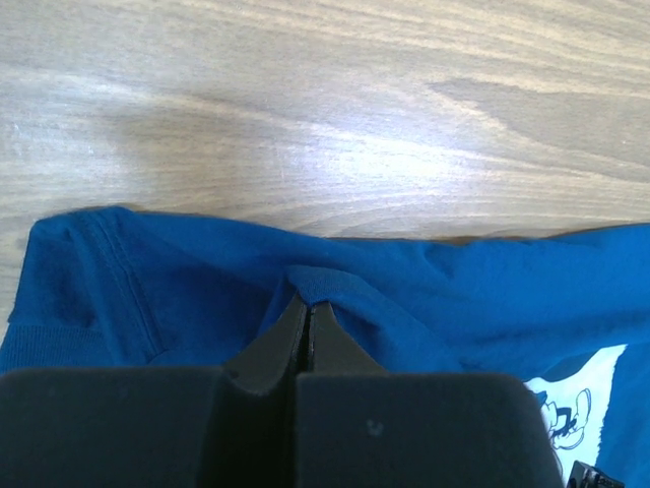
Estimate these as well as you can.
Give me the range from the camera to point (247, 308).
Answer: Looks like 18.5 centimetres.
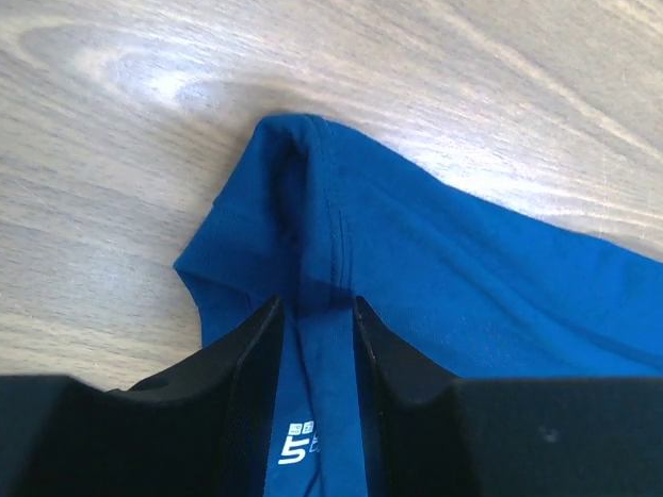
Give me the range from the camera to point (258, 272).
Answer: Looks like 15.4 centimetres.
